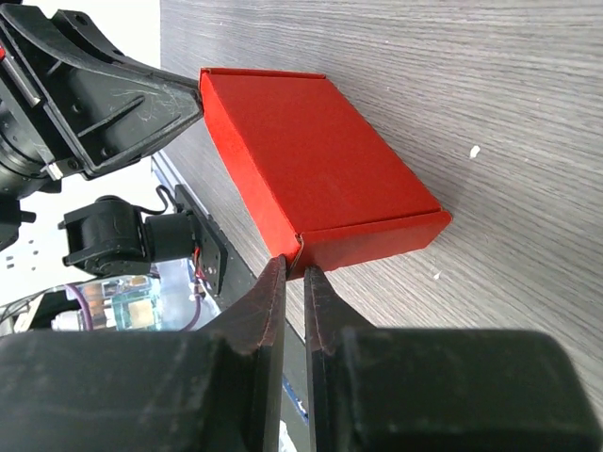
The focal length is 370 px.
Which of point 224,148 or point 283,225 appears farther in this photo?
point 224,148

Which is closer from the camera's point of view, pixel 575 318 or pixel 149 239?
pixel 575 318

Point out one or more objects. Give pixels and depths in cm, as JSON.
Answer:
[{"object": "box", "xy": [311, 160], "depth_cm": 16.5}]

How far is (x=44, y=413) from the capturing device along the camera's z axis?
3.0cm

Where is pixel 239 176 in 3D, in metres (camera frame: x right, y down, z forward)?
(-0.030, -0.023, 0.174)

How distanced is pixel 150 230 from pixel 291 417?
27.2cm

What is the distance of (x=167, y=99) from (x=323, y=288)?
0.518ft

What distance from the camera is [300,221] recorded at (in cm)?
13.7

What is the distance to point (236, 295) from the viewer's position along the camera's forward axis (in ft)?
1.358

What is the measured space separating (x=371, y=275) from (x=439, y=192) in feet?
0.229

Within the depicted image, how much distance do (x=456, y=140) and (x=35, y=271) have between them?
442mm

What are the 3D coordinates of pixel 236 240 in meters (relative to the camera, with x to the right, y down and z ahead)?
(-0.072, 0.016, 0.398)

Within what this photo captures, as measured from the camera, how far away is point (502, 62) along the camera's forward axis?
0.454 ft

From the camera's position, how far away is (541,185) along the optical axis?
132 mm

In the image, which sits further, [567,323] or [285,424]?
[285,424]

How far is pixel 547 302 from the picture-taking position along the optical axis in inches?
5.35

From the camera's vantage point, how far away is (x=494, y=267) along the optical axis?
0.499ft

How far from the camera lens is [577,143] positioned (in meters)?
0.121
